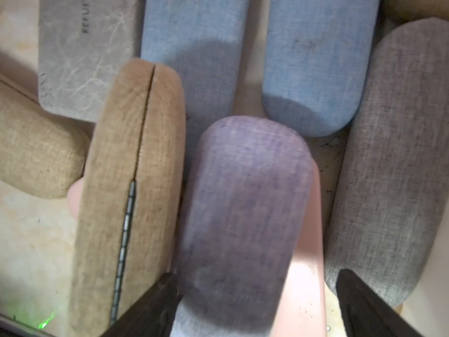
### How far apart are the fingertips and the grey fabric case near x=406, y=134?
about 11 centimeters

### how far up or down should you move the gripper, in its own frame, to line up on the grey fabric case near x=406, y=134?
6 centimeters up

